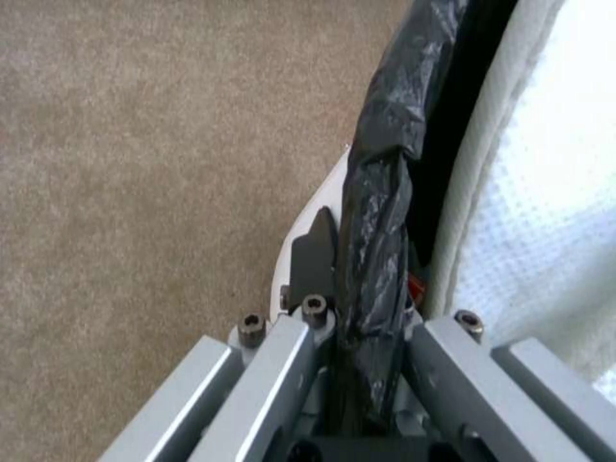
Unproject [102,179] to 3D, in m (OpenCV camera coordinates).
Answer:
(-0.267, -0.048, 0.404)

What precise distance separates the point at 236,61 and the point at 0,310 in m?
0.39

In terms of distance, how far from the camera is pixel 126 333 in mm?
345

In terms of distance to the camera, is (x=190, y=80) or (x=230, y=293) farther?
(x=190, y=80)

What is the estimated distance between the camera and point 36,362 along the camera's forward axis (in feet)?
1.06

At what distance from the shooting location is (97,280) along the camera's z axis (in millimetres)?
360

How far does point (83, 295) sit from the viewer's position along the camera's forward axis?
1.154 ft

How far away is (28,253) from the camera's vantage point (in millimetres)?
360

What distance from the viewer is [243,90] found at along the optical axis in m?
0.49

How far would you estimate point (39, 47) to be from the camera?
46.7 cm

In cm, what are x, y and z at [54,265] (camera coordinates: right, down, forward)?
(-29.3, 3.2, 35.9)

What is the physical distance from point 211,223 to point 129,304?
0.12m

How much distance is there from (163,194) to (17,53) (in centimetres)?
29.2

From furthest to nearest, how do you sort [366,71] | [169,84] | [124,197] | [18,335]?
[366,71], [169,84], [124,197], [18,335]

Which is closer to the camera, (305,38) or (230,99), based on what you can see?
(230,99)

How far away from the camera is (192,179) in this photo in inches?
16.63

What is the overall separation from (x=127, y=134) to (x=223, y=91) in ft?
0.47

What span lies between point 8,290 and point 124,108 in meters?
0.22

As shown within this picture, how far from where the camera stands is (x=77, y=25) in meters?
0.49

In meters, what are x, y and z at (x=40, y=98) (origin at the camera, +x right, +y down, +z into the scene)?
(-0.375, -0.137, 0.436)

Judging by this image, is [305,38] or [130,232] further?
[305,38]

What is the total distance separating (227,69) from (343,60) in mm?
198

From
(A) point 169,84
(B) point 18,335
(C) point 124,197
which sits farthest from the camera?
(A) point 169,84
